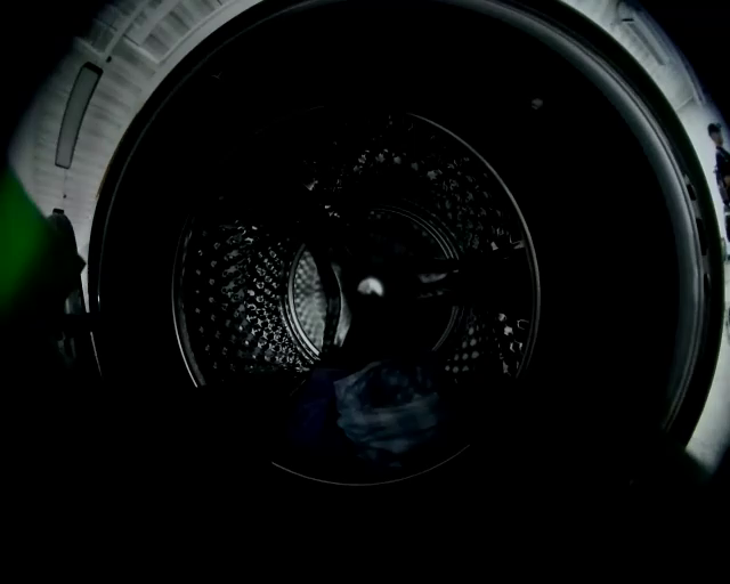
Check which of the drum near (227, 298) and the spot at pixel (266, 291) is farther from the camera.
That's the spot at pixel (266, 291).
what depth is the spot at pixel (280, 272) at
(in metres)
0.485 metres.
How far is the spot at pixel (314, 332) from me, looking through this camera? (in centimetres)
The spot at pixel (314, 332) sits about 50.0 centimetres away.
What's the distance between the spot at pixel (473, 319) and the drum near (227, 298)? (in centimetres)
About 56.7 centimetres.
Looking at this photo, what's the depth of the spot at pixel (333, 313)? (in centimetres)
That's 50.0 centimetres.
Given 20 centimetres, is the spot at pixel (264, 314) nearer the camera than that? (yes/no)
no
